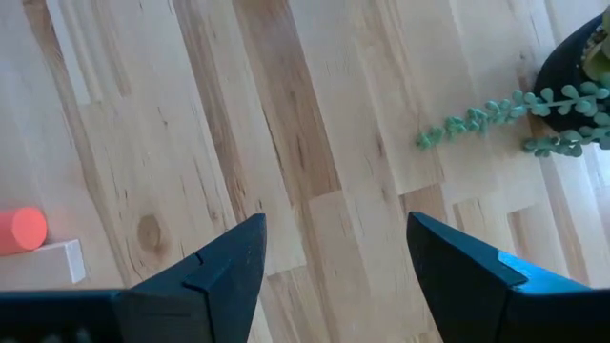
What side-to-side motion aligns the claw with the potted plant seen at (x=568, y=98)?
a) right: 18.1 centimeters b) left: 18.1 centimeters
a
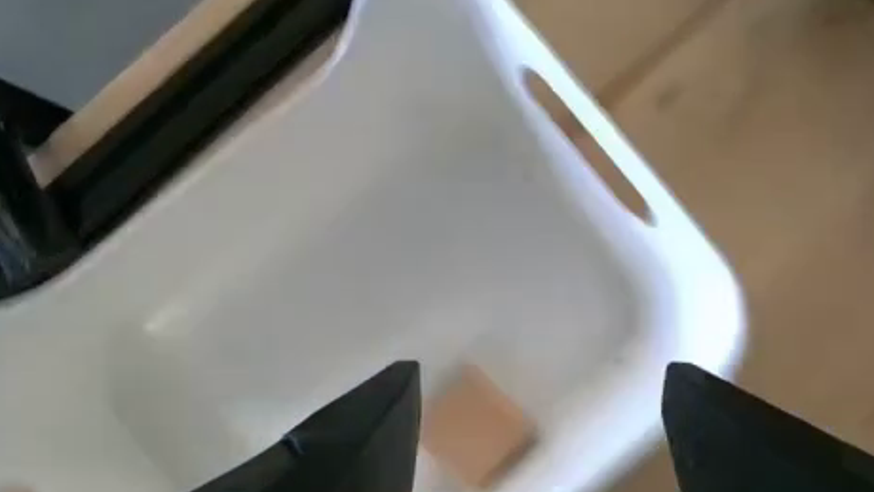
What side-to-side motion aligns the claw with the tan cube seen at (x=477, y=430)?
left: 1.6 centimeters
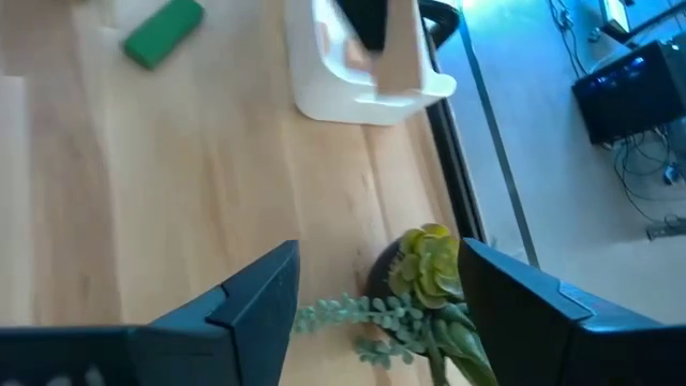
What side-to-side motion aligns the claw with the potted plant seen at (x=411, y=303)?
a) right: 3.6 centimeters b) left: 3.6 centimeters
a
